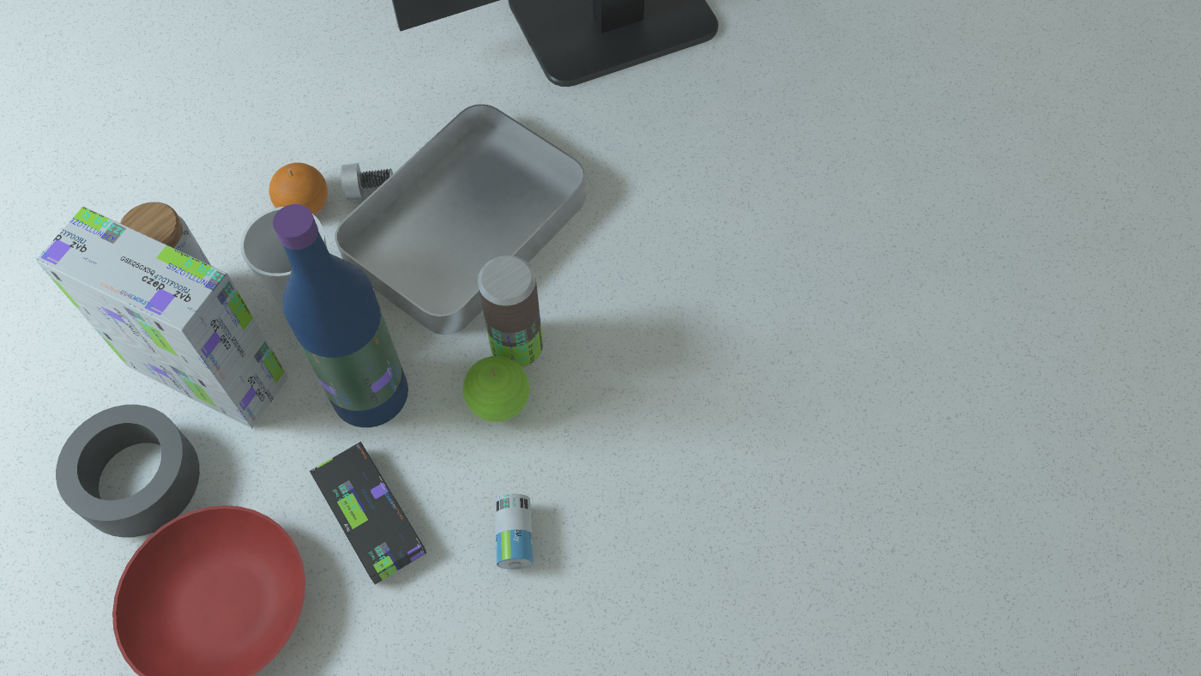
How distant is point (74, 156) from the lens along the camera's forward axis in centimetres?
122.2

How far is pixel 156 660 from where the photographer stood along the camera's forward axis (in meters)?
0.94

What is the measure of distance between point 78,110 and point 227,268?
0.976 ft

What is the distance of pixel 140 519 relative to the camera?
98.4 centimetres

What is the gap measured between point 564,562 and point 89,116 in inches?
29.95

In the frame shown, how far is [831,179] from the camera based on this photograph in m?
1.20

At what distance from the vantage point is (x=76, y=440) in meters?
1.01

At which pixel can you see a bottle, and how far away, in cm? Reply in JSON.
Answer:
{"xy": [339, 325], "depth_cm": 89.6}

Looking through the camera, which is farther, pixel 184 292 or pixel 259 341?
pixel 259 341

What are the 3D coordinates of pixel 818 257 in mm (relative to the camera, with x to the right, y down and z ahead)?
(231, -85, 1153)

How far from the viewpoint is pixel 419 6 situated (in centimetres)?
117.8

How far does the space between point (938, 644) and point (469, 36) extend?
2.787 ft

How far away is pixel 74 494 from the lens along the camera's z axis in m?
0.98

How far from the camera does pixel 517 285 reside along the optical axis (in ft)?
3.23

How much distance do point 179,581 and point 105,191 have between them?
18.30 inches

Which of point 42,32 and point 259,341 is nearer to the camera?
point 259,341

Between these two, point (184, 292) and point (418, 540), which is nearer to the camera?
point (184, 292)

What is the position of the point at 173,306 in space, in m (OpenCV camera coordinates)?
(-0.352, -0.026, 0.898)
